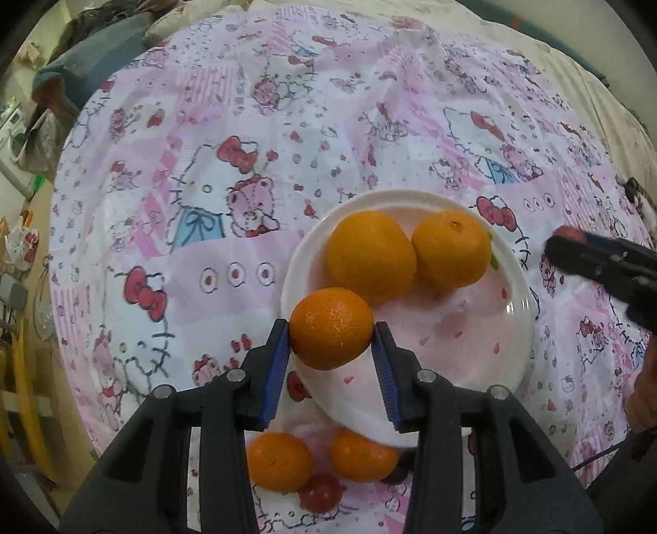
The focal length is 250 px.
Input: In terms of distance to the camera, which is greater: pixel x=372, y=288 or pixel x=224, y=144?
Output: Pixel x=224, y=144.
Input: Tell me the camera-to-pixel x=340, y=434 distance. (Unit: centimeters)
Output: 13.8 cm.
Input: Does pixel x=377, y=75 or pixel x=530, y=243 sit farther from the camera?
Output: Pixel x=377, y=75.
